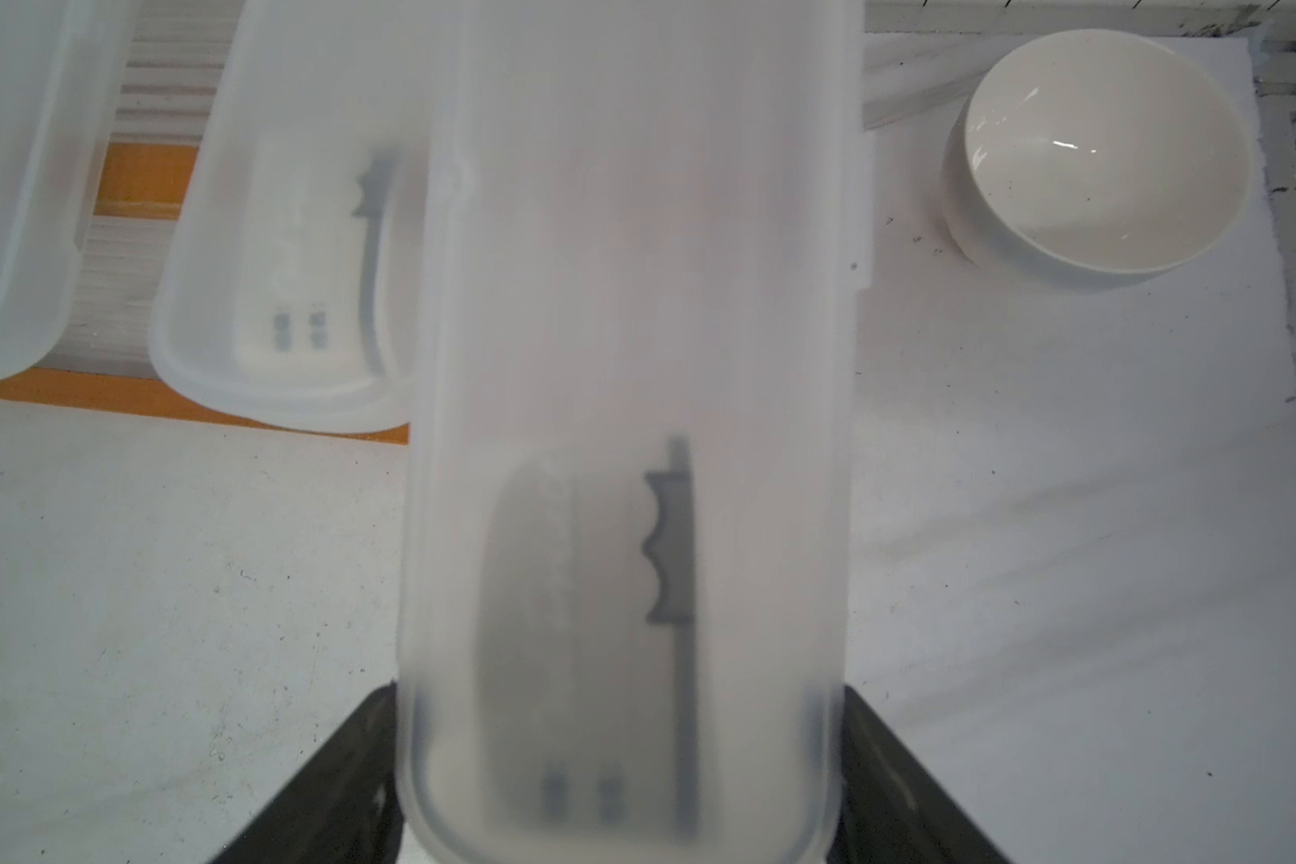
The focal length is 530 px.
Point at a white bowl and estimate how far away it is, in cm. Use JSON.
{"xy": [1098, 163], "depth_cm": 27.4}
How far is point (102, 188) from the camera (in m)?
0.17
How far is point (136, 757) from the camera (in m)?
0.27
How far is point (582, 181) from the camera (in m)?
0.09
